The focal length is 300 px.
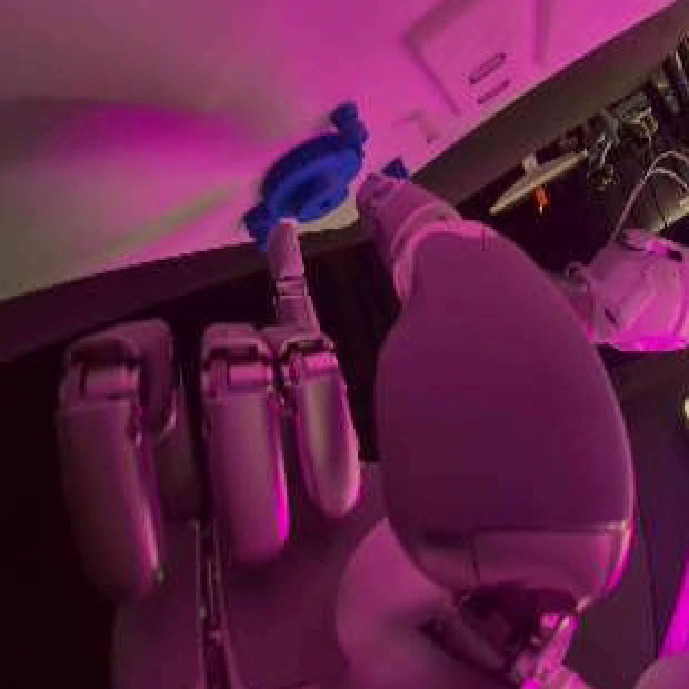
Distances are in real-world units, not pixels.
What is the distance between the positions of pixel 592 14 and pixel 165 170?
0.241 m

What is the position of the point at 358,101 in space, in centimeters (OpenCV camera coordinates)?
(0.6, -9.2, 12.2)

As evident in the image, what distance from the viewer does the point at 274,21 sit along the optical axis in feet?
0.209

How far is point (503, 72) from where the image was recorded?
0.133m

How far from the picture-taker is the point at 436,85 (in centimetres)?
13.3

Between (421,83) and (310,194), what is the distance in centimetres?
7.7

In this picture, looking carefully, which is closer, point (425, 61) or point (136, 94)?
point (136, 94)

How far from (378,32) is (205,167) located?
0.084 metres

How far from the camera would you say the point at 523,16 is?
0.090m

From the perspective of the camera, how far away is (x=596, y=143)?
0.858 m

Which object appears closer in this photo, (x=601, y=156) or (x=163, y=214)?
(x=163, y=214)

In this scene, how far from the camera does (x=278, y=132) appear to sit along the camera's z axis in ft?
0.383

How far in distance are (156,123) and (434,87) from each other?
5.53 inches

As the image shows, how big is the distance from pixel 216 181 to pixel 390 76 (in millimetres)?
91

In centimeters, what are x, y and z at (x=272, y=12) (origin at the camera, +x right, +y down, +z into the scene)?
(-2.2, -7.3, 6.1)

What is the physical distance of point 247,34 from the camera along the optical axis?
2.52 inches

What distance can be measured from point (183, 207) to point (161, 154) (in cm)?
4.1

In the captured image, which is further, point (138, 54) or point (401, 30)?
point (401, 30)

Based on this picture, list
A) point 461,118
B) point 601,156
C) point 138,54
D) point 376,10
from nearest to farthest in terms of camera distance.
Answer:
1. point 138,54
2. point 376,10
3. point 461,118
4. point 601,156

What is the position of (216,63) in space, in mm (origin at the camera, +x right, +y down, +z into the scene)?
(-40, -65, 68)

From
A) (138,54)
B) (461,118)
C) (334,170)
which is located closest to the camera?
(138,54)

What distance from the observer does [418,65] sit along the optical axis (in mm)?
112

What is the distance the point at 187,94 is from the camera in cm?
7.3
